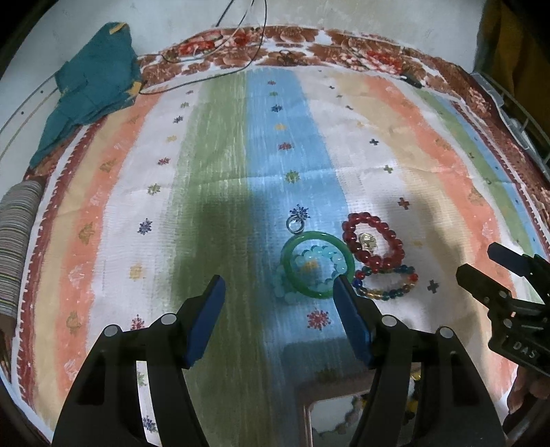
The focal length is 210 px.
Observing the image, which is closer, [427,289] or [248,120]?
[427,289]

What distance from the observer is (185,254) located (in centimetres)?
21.3

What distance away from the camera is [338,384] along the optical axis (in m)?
0.150

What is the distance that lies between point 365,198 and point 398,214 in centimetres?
4.9

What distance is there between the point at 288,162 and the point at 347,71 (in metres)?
0.459

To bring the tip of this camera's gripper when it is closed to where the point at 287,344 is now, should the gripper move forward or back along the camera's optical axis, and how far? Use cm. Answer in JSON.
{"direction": "forward", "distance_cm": 4.4}

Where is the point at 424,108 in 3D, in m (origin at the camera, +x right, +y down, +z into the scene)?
(0.395, -0.320, 0.403)

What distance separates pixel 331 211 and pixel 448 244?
0.178 meters

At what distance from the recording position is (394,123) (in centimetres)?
34.3

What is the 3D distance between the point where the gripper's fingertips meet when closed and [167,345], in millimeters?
82

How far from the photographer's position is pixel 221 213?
9.52 inches

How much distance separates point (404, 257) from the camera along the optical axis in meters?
0.214

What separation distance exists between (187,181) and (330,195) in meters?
0.189

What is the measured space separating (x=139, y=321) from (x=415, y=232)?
33.9cm

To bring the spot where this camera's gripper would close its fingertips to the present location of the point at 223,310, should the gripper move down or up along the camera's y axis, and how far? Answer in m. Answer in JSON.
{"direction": "down", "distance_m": 0.045}

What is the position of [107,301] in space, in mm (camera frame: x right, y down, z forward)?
(-203, 88, 178)

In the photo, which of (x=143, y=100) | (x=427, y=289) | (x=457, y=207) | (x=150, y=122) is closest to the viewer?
(x=427, y=289)

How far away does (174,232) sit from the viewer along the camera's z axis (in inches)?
8.82

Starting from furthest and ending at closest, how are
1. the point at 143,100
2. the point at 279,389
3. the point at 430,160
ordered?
the point at 143,100 → the point at 430,160 → the point at 279,389

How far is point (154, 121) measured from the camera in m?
0.341

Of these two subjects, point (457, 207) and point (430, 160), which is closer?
point (457, 207)

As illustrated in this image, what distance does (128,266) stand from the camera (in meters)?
0.200

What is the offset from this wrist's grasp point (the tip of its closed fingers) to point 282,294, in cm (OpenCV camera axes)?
(0.4, 3.1, 6.9)

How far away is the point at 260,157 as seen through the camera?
0.286 metres

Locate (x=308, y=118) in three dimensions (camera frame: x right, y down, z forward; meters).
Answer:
(0.052, -0.189, 0.333)

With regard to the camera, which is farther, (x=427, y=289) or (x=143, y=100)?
(x=143, y=100)

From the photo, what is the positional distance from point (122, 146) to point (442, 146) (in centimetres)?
65.3
